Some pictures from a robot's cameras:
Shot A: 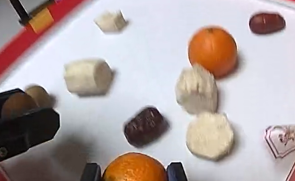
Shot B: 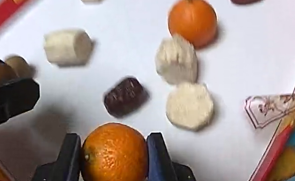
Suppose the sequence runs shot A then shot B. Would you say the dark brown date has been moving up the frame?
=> yes
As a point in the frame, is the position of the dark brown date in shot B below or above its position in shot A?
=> above
